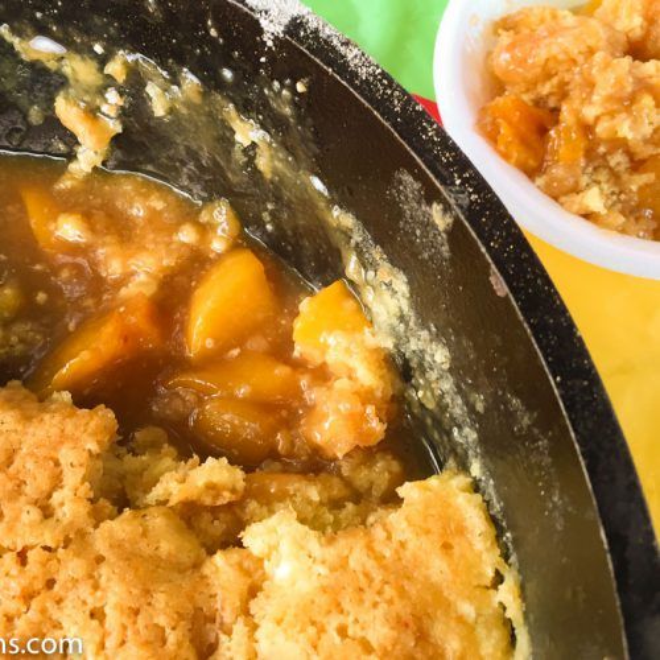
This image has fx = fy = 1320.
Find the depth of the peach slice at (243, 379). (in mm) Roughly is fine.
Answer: 467 millimeters
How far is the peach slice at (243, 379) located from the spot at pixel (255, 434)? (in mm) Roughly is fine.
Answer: 21 millimeters
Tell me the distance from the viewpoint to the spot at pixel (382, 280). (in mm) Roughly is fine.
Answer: 454 millimeters
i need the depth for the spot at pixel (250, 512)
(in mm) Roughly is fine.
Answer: 433 millimeters
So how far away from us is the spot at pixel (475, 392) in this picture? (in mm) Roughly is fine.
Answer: 425 millimeters
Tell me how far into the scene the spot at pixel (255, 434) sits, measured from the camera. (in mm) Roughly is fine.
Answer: 459 millimeters
